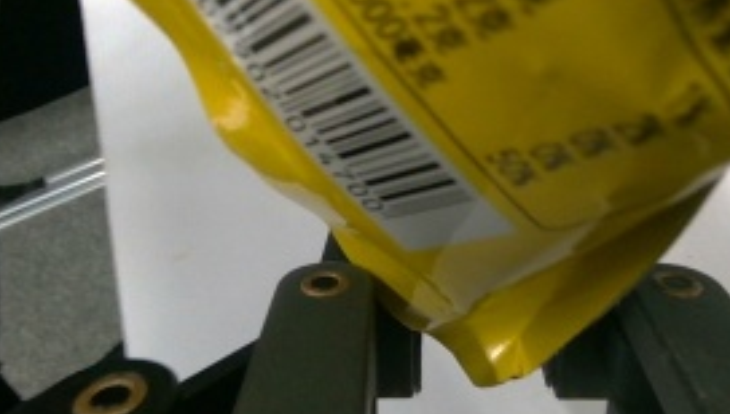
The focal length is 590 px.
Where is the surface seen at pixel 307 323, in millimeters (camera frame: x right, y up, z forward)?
(-6, -13, 69)

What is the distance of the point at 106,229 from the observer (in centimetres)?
110.4

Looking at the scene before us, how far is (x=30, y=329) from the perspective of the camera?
1012mm

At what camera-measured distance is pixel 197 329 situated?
0.562 ft

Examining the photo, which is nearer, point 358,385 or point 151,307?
point 358,385

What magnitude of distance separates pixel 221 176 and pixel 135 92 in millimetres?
68

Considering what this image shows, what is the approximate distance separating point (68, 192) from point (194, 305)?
1133mm

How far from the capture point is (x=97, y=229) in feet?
3.631

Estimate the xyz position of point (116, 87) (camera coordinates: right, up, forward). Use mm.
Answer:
(-102, 50, 248)

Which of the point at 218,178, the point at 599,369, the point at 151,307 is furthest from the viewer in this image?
the point at 218,178

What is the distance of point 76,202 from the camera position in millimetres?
1157

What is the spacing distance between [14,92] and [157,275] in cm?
114.0

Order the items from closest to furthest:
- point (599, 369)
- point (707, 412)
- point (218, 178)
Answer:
point (707, 412)
point (599, 369)
point (218, 178)

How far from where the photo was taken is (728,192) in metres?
0.157

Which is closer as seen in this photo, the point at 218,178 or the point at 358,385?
the point at 358,385

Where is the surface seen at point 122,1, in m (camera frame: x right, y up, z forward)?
(-0.118, 0.101, 0.289)

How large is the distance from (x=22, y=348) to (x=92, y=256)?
6.74 inches

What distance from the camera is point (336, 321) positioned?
0.069 meters

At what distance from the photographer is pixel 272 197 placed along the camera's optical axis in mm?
195

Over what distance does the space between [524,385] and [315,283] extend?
8.4 centimetres

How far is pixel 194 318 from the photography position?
0.569 feet

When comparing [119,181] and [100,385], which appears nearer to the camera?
[100,385]

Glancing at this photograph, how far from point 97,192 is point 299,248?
1.094 m
